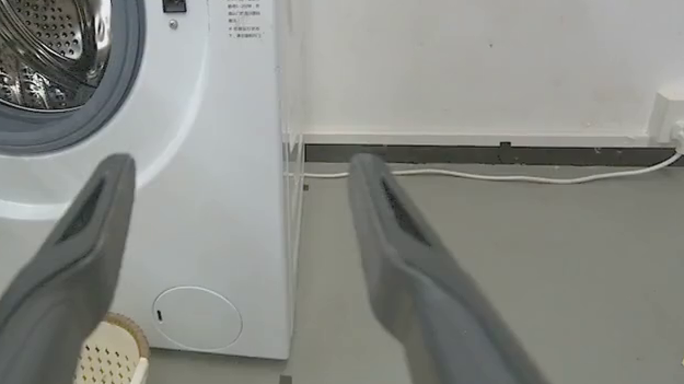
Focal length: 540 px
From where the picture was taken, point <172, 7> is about 0.466 m away.
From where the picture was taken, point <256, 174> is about 0.544 m away.
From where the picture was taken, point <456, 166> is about 1.151 m away.
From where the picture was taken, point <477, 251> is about 0.943 m away.
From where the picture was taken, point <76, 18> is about 0.810 m away.
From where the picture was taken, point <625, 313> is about 0.842 m away.
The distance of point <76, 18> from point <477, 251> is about 0.766 m.
